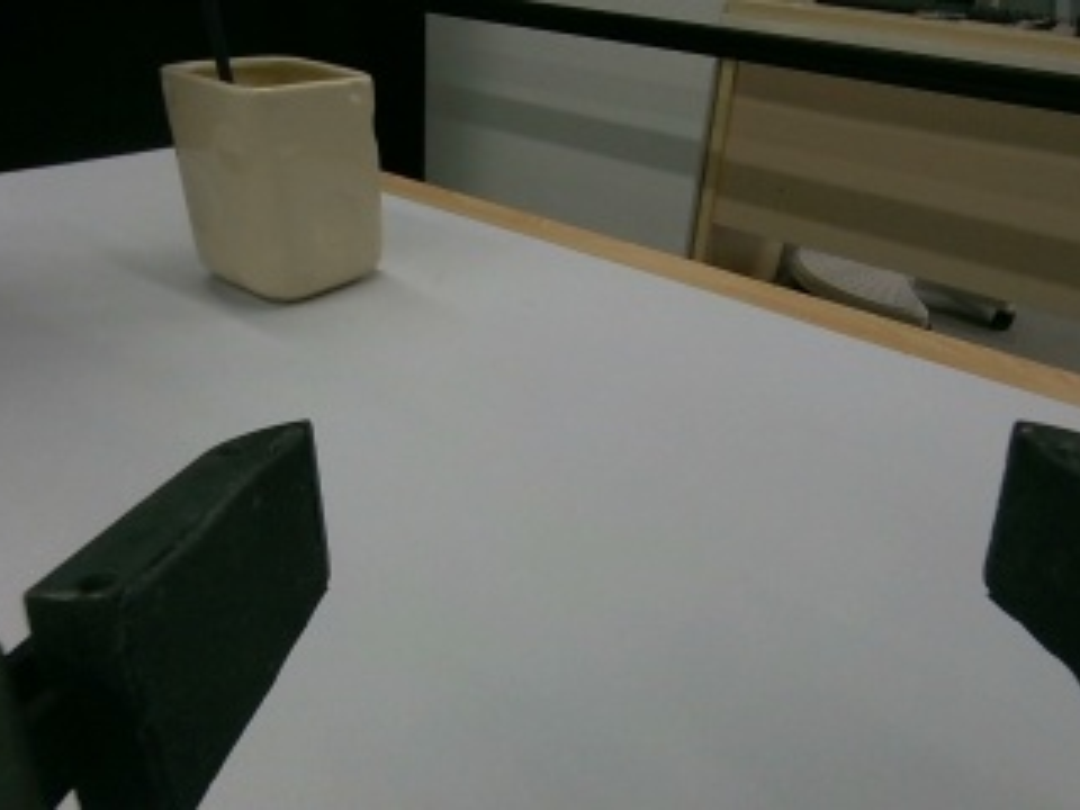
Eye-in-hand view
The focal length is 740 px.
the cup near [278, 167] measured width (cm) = 9.6
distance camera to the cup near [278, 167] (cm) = 34.2
